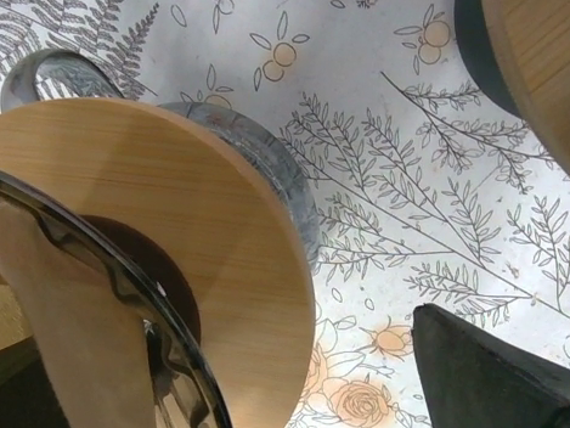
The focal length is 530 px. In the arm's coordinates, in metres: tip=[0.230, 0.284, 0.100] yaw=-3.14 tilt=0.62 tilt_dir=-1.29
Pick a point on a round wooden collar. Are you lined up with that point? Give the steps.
Round wooden collar: pixel (136, 169)
Spot straight below the gripper: (262, 313)
Error right in the image ≈ -0.028 m
Error up in the image ≈ 0.042 m
Image right, in the arm's axes = (cos(yaw), sin(yaw)) = (cos(-3.14), sin(-3.14)) = (-1.000, -0.002)
Image up, in the arm's axes = (-sin(yaw), cos(yaw)) = (0.002, -1.000)
Move = error right * image right + error up * image up = -0.028 * (-1.000, -0.002) + 0.042 * (0.002, -1.000) = (0.028, -0.042) m
Goal = tip + move = (0.230, 0.284) + (0.028, -0.042) = (0.258, 0.242) m
Distance to move = sqrt(0.028^2 + (-0.042)^2) = 0.050 m
Lined up (within 0.02 m)? 0.050 >= 0.02, so no
